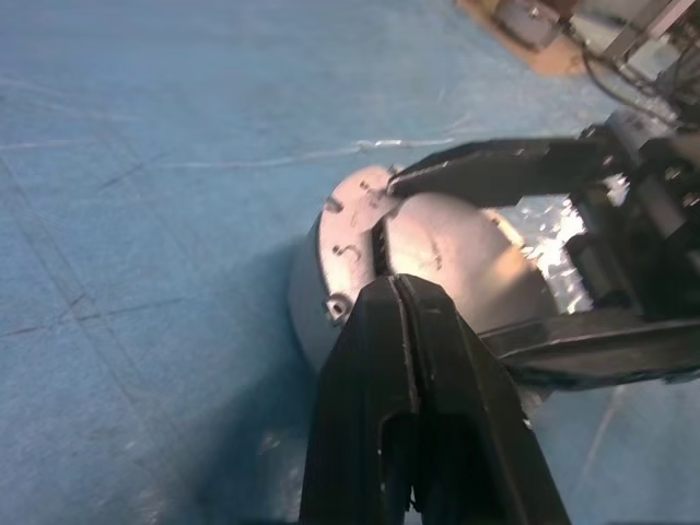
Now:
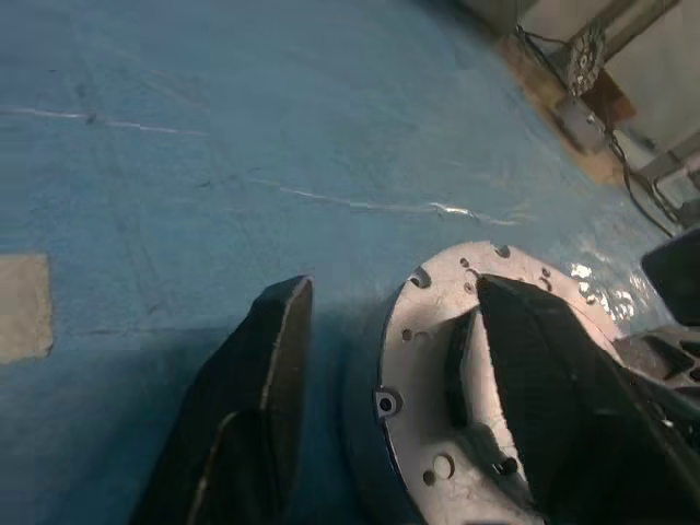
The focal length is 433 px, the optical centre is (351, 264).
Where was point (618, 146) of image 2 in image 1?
[576, 32]
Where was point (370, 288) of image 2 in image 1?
[296, 235]
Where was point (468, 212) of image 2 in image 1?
[399, 141]
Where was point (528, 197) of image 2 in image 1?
[470, 110]
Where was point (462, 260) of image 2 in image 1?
[361, 184]
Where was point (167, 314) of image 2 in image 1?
[89, 302]
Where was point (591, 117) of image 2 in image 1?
[535, 11]
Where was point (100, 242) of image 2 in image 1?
[11, 256]
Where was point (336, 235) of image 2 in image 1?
[254, 196]
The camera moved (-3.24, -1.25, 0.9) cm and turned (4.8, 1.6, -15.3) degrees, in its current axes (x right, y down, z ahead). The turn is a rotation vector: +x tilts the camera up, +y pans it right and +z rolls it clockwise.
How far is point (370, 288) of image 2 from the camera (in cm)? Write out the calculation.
Match in image 1: (296, 235)
Lens distortion: small
Corrected for the turn = (296, 235) rotated by (-4.8, -1.6, 15.3) degrees = (289, 256)
Parallax in x = 289 - 370 = -81 px
Pixels from centre = 289 - 351 = -62 px
Depth = (focal length * move right - pixels from centre * move ahead) / parallax = (433 * (-3.24) - (-62) * 0.9) / (-81) = (-1402.92 - (-55.8)) / (-81) = -1347.12 / (-81) = 16.6 cm
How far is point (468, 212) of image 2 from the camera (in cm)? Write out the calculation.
Match in image 1: (399, 141)
Lens distortion: small
Corrected for the turn = (399, 141) rotated by (-4.8, -1.6, 15.3) degrees = (411, 194)
Parallax in x = 411 - 468 = -57 px
Pixels from centre = 411 - 351 = 60 px
Depth = (focal length * move right - pixels from centre * move ahead) / parallax = (433 * (-3.24) - 60 * 0.9) / (-57) = (-1402.92 - 54) / (-57) = -1456.92 / (-57) = 25.6 cm
